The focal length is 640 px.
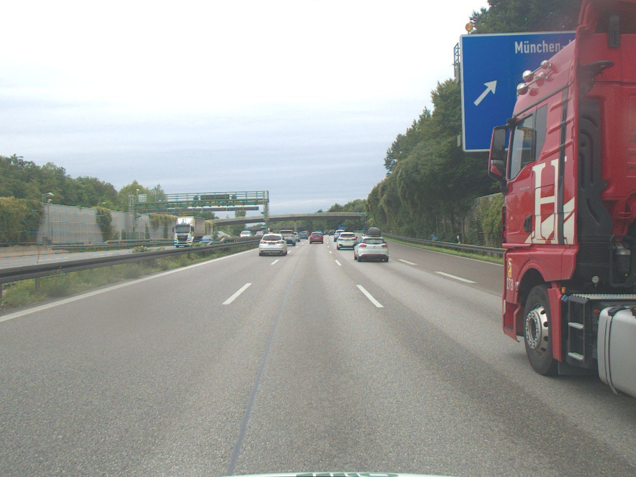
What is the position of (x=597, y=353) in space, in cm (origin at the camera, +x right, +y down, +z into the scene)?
(261, 102, 601)

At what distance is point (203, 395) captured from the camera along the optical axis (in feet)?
20.4

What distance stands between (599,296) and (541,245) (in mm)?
1544

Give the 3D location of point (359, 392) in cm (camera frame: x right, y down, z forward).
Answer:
(41, 144, 630)

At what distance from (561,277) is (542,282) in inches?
18.5

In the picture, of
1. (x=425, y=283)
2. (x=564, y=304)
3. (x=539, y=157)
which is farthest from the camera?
(x=425, y=283)

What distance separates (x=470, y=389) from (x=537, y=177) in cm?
253

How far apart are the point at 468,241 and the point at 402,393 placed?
5204 centimetres

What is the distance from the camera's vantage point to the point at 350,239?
5680 cm

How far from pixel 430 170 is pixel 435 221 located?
17.0 m

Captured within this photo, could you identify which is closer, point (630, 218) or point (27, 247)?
point (630, 218)

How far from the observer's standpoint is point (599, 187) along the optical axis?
590 cm

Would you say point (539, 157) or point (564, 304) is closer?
point (564, 304)

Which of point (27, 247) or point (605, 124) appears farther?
point (27, 247)

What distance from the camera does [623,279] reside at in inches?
229

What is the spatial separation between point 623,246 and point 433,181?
54.7 meters

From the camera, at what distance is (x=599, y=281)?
5877mm

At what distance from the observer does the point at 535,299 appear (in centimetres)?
757

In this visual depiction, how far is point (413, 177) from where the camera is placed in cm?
6843

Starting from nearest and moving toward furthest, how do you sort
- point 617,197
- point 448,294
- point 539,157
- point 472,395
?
point 617,197
point 472,395
point 539,157
point 448,294

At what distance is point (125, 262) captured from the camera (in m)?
21.8

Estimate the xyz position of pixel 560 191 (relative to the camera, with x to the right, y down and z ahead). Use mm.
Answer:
(2581, -472, 6844)

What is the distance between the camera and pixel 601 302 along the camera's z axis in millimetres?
5846
